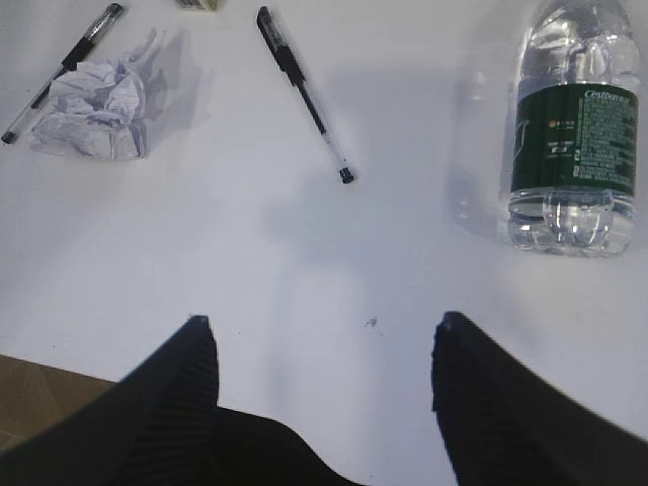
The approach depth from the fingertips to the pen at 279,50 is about 0.28 metres.
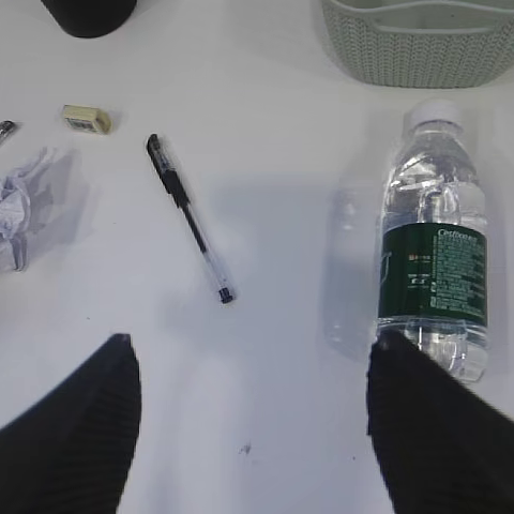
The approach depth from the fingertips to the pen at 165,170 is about 0.29 metres.
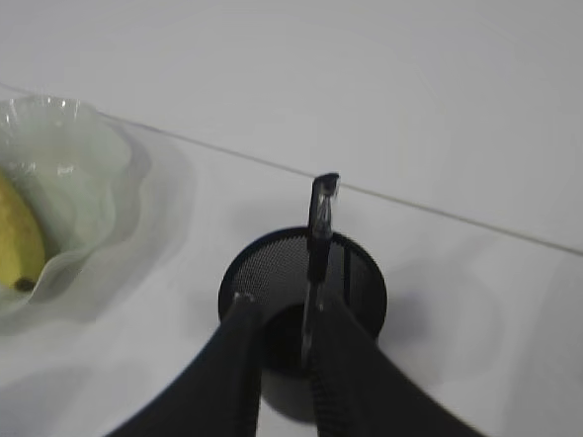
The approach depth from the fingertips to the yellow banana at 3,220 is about 0.24 metres.
